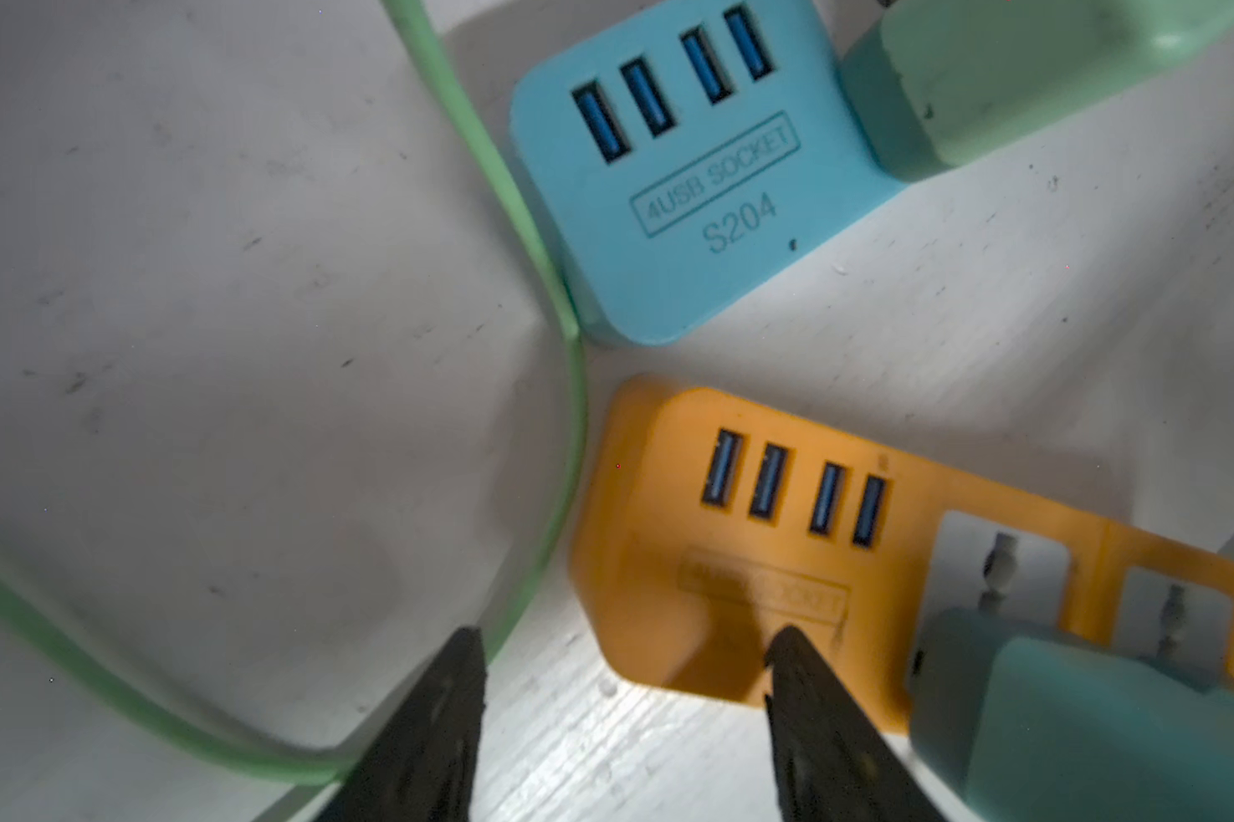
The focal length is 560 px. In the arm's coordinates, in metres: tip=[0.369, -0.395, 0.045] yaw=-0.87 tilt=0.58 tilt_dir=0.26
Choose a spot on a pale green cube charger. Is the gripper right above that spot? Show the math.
Pale green cube charger: at (1040, 43)
Spot straight below the gripper: (624, 653)
Offset right in the picture ≈ 0.046 m
Offset up in the picture ≈ 0.084 m
Picture right, in the arm's axes = (cos(yaw), sin(yaw)) = (cos(-0.87), sin(-0.87)) = (0.645, -0.764)
Picture up, in the arm's axes = (-sin(yaw), cos(yaw)) = (0.764, 0.645)
Move = offset right · picture right + offset up · picture up = 0.046 · (0.645, -0.764) + 0.084 · (0.764, 0.645) = (0.094, 0.019) m
New position = tip + move = (0.369, -0.395) + (0.094, 0.019) = (0.463, -0.376) m
Distance to move = √(0.094² + 0.019²) = 0.096 m
Lined up (within 0.02 m)? 0.096 ≥ 0.02, so no
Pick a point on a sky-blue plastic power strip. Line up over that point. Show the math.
Sky-blue plastic power strip: at (657, 288)
Spot straight below the gripper: (624, 653)
Offset right in the picture ≈ 0.006 m
Offset up in the picture ≈ 0.058 m
Picture right, in the arm's axes = (cos(yaw), sin(yaw)) = (cos(-0.87), sin(-0.87)) = (0.645, -0.764)
Picture up, in the arm's axes = (-sin(yaw), cos(yaw)) = (0.764, 0.645)
Move = offset right · picture right + offset up · picture up = 0.006 · (0.645, -0.764) + 0.058 · (0.764, 0.645) = (0.048, 0.033) m
New position = tip + move = (0.369, -0.395) + (0.048, 0.033) = (0.417, -0.362) m
Distance to move = √(0.048² + 0.033²) = 0.058 m
Already lined up (within 0.02 m)? 0.058 ≥ 0.02, so no
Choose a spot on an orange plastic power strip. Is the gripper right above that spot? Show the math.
Orange plastic power strip: at (649, 504)
Spot straight below the gripper: (624, 653)
Offset right in the picture ≈ 0.004 m
Offset up in the picture ≈ 0.024 m
Picture right, in the arm's axes = (cos(yaw), sin(yaw)) = (cos(-0.87), sin(-0.87)) = (0.645, -0.764)
Picture up, in the arm's axes = (-sin(yaw), cos(yaw)) = (0.764, 0.645)
Move = offset right · picture right + offset up · picture up = 0.004 · (0.645, -0.764) + 0.024 · (0.764, 0.645) = (0.021, 0.012) m
New position = tip + move = (0.369, -0.395) + (0.021, 0.012) = (0.390, -0.383) m
Distance to move = √(0.021² + 0.012²) = 0.024 m
Lined up (within 0.02 m)? 0.024 ≥ 0.02, so no
